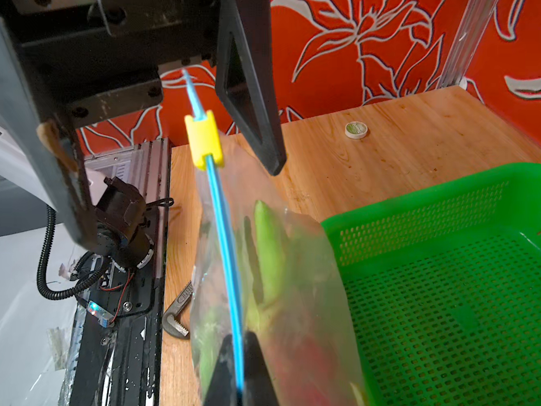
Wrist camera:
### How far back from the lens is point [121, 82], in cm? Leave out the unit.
13.4

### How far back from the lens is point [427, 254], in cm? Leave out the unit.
45.3

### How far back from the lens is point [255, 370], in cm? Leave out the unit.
7.7

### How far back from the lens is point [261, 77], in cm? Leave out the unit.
12.4

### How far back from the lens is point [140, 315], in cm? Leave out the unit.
41.1

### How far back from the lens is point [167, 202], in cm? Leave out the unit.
54.1

